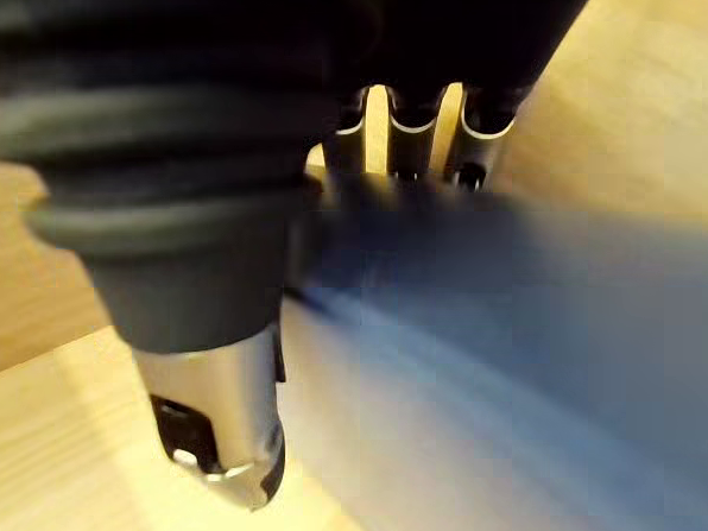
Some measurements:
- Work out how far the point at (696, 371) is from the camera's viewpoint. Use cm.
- It's roughly 6.7 cm from the lens.
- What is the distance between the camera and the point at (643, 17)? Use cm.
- Roughly 10.4 cm.
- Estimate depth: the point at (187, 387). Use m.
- Close to 0.070 m.
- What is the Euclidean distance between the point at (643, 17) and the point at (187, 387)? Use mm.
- About 155 mm.
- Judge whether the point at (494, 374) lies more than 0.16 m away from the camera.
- no
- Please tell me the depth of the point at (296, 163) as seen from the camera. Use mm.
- 61 mm.
